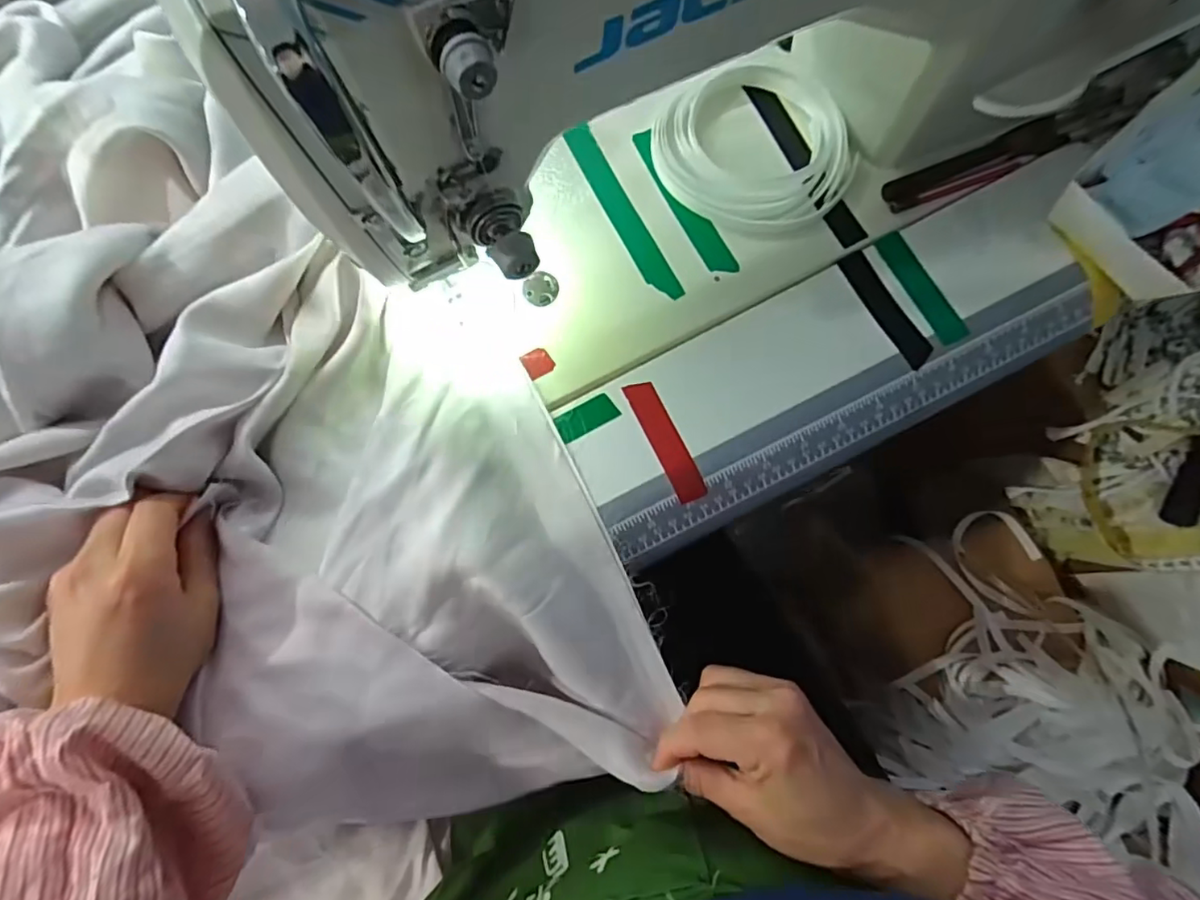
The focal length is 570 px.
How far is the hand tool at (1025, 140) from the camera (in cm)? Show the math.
Opposite edges: (891, 212), (1199, 53)
True span parallel to the image plane: about 21.2 cm
Span in the image = sqrt((1199 - 891)^2 + (212 - 53)^2) = 347 px
Depth = focal length * true span / span in the image = 570 * 21.2 / 347 = 34.8 cm
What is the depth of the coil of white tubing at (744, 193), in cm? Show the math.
Opposite edges: (651, 152), (853, 152)
True span parallel to the image plane: about 12.5 cm
Span in the image = 853 - 651 = 202 px
Depth = focal length * true span / span in the image = 570 * 12.5 / 202 = 35.3 cm
